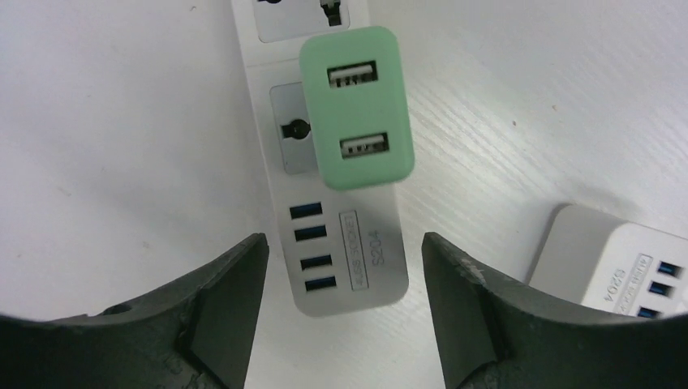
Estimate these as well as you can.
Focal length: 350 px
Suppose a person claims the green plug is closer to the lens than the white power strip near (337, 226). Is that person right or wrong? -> right
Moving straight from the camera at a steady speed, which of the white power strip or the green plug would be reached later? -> the white power strip
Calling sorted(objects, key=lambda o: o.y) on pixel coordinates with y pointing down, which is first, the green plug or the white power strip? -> the green plug
